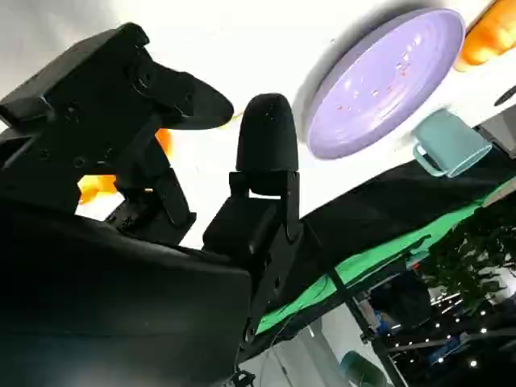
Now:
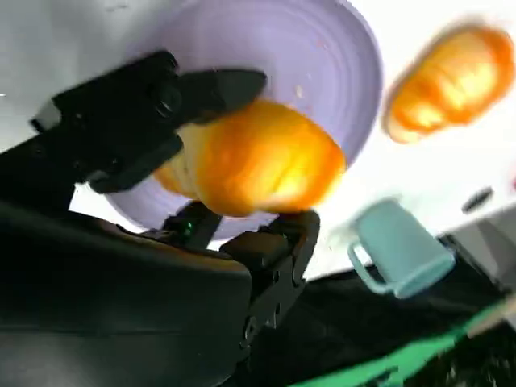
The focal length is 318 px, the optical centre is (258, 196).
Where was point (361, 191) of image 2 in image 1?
[424, 107]
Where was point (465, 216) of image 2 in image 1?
[496, 109]
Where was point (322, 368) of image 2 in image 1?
[377, 241]
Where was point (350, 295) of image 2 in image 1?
[391, 185]
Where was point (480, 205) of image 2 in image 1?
[509, 99]
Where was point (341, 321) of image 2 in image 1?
[387, 206]
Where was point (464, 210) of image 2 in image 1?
[496, 105]
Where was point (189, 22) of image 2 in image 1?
[360, 37]
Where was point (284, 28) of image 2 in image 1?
[406, 26]
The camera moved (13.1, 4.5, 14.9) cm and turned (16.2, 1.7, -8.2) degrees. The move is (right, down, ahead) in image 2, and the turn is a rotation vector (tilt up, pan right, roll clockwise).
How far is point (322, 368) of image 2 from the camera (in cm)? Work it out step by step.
Same point in image 1: (377, 241)
Lens distortion: small
Without the rotation = (377, 241) rotated by (-16.2, -1.7, 8.2) degrees = (362, 356)
Parallax in x = 362 - 322 = 40 px
Pixels from centre = 362 - 258 = 104 px
Depth = (focal length * move right - pixels from centre * move ahead) / parallax = (318 * 13.1 - 104 * 14.9) / 40 = (4165.8 - 1549.6) / 40 = 2616.2 / 40 = 65.4 cm
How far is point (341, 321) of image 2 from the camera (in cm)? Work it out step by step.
Same point in image 1: (387, 206)
Lens distortion: small
Without the rotation = (387, 206) rotated by (-16.2, -1.7, 8.2) degrees = (374, 317)
Parallax in x = 374 - 341 = 33 px
Pixels from centre = 374 - 258 = 116 px
Depth = (focal length * move right - pixels from centre * move ahead) / parallax = (318 * 13.1 - 116 * 14.9) / 33 = (4165.8 - 1728.4) / 33 = 2437.4 / 33 = 73.9 cm
